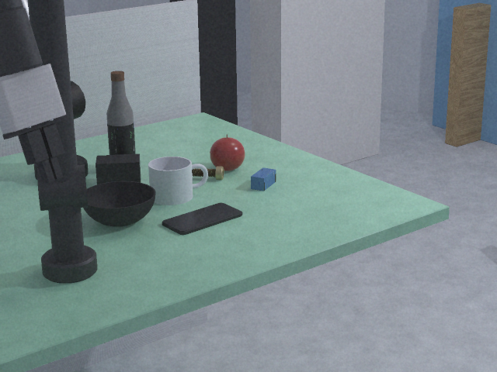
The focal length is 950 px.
How far are the phone near (201, 218) and the point at (92, 51) from each other?
0.71 m.

is the point at (107, 209) closer than 3 m to the camera
Yes.

i need the depth for the box near (118, 168)
2.07 m.

Estimate the camera's range to the bottle near (119, 118).
2.12 m.

